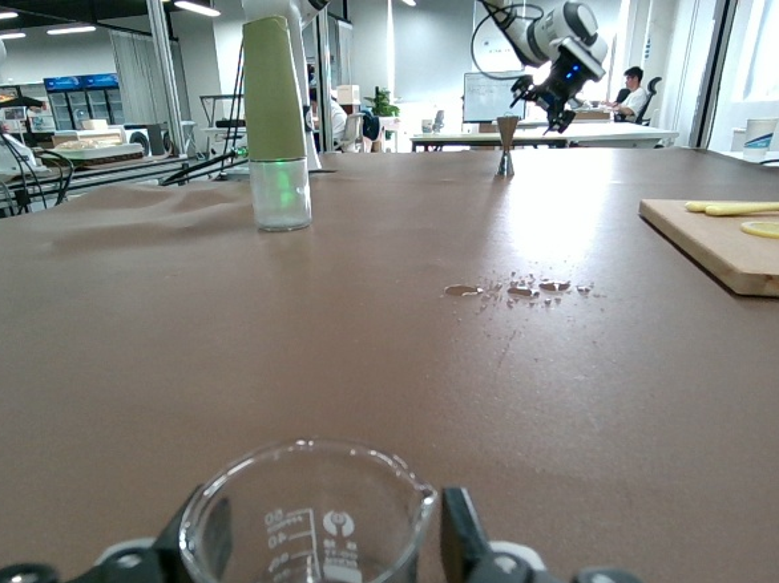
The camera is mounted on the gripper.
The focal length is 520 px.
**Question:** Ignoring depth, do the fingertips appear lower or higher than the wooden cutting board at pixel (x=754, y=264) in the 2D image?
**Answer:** lower

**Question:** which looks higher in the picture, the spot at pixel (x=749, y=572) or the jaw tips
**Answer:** the jaw tips

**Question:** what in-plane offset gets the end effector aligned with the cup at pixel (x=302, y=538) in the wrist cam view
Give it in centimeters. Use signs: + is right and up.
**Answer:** [-0.9, -0.3]

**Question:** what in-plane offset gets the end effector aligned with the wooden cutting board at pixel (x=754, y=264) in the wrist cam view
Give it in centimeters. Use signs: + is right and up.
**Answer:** [+30.0, +7.6]

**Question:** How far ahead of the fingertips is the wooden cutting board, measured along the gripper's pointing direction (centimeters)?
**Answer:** 22.3

